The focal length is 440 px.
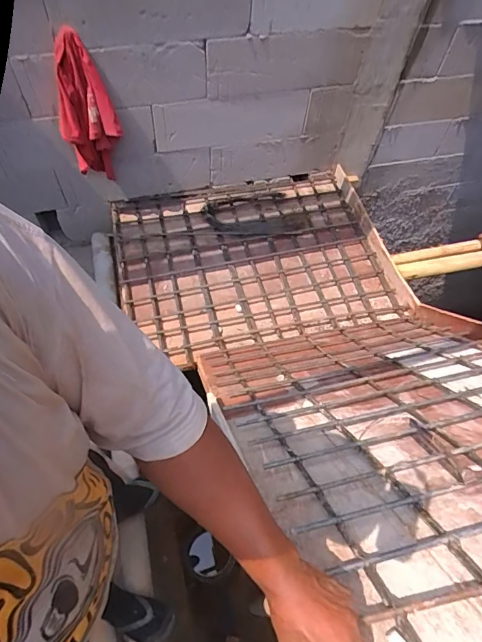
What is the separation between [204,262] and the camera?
74.29 inches

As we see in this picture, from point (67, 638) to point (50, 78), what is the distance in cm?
160.5

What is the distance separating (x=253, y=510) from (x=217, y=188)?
186.2 cm

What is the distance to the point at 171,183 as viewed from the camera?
197.9 centimetres

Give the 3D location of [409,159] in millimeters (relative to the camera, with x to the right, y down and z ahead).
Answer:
(901, -861, 2330)

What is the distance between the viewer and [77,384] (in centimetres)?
30.4

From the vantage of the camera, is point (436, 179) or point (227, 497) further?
point (436, 179)

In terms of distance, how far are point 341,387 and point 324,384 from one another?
60 mm

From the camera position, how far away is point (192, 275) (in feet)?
5.888

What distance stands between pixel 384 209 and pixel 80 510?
269.8 cm

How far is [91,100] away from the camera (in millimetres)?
1505

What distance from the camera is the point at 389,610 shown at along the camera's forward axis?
486 mm

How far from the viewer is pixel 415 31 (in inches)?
62.28

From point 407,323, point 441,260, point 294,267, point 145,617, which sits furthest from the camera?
point 441,260

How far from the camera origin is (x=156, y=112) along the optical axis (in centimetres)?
169.9

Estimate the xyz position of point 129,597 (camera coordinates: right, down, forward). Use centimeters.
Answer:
(-31.0, 77.0, 121.6)

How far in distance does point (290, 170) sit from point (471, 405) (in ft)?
5.187

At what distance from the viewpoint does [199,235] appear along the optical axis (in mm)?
1956

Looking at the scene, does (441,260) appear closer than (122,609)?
No

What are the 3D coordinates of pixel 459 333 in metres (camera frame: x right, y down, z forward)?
(0.702, 0.041, 1.400)

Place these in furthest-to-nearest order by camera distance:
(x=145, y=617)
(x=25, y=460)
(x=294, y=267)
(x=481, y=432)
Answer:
(x=294, y=267) → (x=145, y=617) → (x=481, y=432) → (x=25, y=460)

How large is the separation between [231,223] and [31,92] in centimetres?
91.1

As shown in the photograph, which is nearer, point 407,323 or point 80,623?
point 80,623
